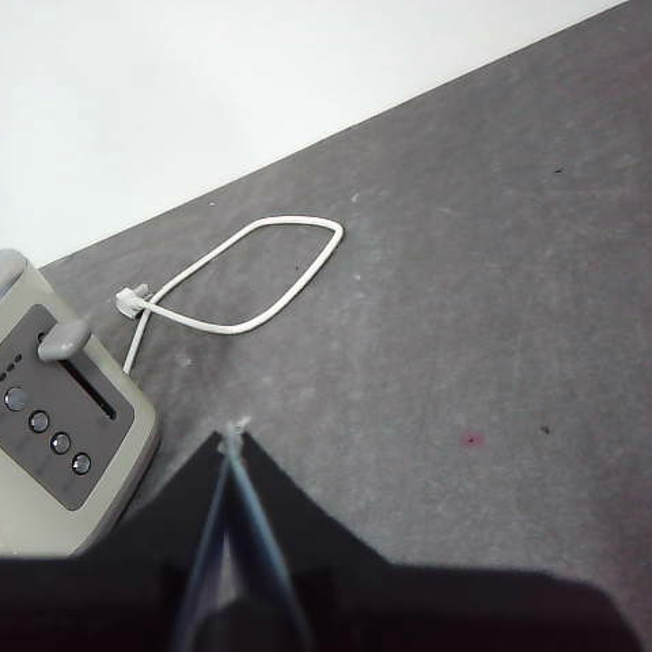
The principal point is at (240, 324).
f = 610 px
> Give the vector from the gripper fingertips to the button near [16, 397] in m, in the camera frame with x right, y down, z forward.
(-0.130, 0.017, 0.223)
